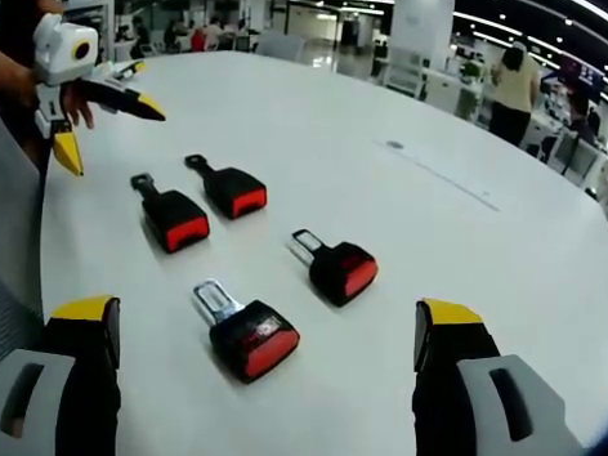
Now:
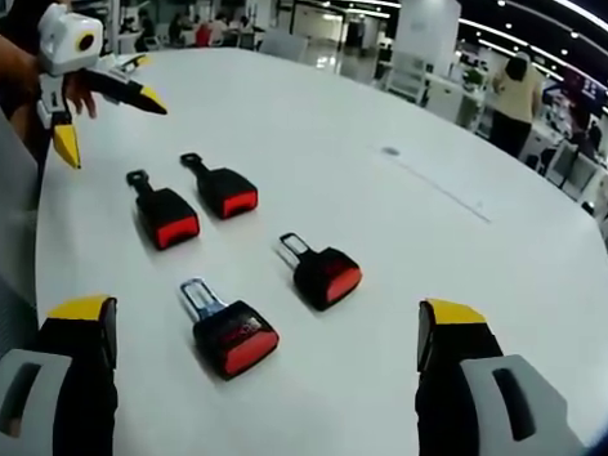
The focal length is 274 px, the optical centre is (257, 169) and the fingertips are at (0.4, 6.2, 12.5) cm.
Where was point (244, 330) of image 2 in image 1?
[263, 331]
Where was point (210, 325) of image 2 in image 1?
[227, 327]
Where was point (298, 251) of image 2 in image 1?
[312, 248]
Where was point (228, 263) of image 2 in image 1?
[241, 263]
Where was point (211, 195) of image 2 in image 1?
[219, 195]
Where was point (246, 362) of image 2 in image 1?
[267, 364]
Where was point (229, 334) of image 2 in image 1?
[248, 336]
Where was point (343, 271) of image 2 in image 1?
[359, 264]
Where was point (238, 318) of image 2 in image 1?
[257, 319]
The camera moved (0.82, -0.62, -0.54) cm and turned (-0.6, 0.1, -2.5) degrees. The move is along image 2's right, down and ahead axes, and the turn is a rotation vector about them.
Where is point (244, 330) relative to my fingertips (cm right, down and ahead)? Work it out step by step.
Match in image 1: (263, 331)
Lens distortion: too large to triangulate
Estimated depth ~ 16.7 cm
Right of the camera ~ -1.0 cm
Down from the camera ~ 11.2 cm
From the fingertips = (right, down, depth) - fingertips = (-1.0, 11.2, 16.7) - (0.4, 6.2, 12.5) = (-1.4, 5.0, 4.2) cm
Would closing now pinch that exact spot? no
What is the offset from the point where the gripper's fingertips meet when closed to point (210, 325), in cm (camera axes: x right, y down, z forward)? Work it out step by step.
Match in image 1: (227, 327)
Lens distortion: too large to triangulate
Estimated depth ~ 17.0 cm
Right of the camera ~ -3.4 cm
Down from the camera ~ 11.0 cm
From the fingertips = (right, down, depth) - fingertips = (-3.4, 11.0, 17.0) - (0.4, 6.2, 12.5) = (-3.8, 4.8, 4.5) cm
Would closing now pinch that exact spot? no
